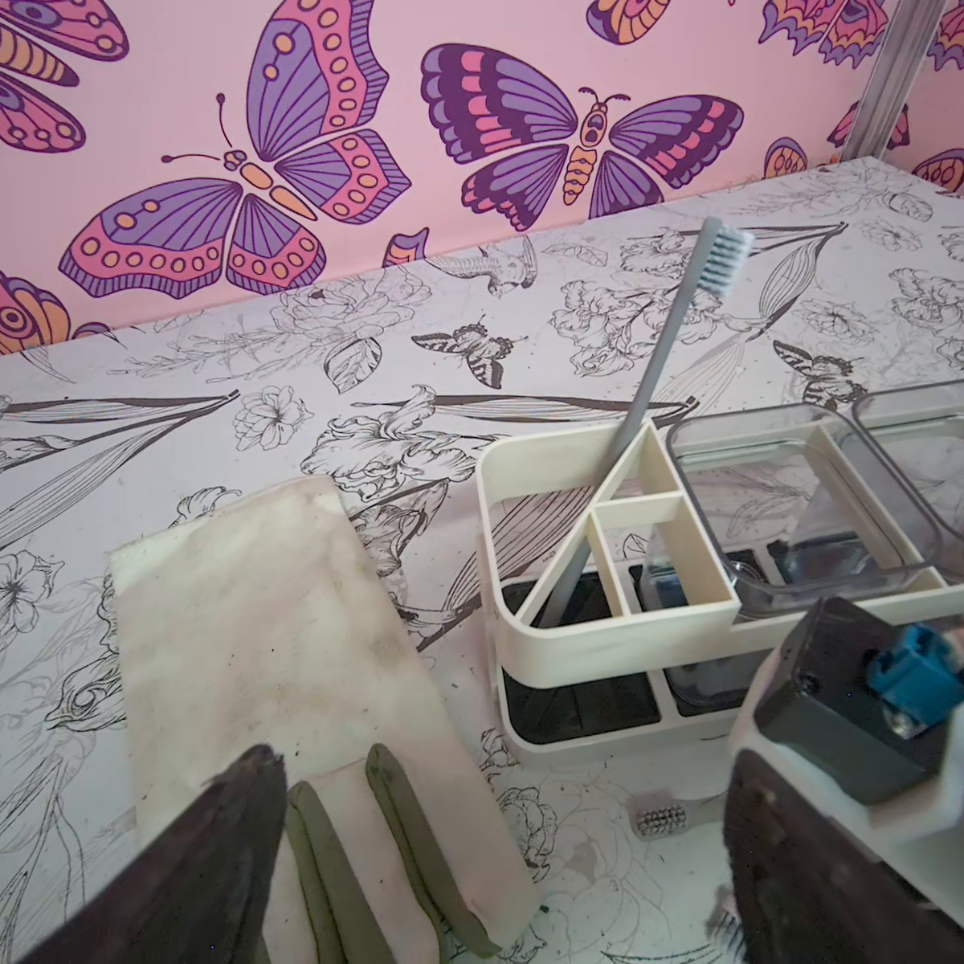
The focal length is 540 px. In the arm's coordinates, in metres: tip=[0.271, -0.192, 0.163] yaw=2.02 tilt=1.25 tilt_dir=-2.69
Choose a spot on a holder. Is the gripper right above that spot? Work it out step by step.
Holder: at (594, 643)
Spot straight below the gripper: (510, 918)
Offset right in the picture: about 0.026 m
Offset up in the picture: about 0.046 m
Picture right, in the arm's axes = (cos(yaw), sin(yaw)) = (cos(2.02), sin(2.02)) = (-0.434, 0.901)
Picture up, in the arm's axes = (-sin(yaw), cos(yaw)) = (-0.901, -0.434)
Move = offset right * picture right + offset up * picture up = 0.026 * (-0.434, 0.901) + 0.046 * (-0.901, -0.434) = (-0.053, 0.003) m
New position = tip + move = (0.271, -0.192) + (-0.053, 0.003) = (0.218, -0.189) m
Length of the move = sqrt((-0.053)^2 + 0.003^2) = 0.053 m
Lined up (within 0.02 m)? 0.053 >= 0.02, so no
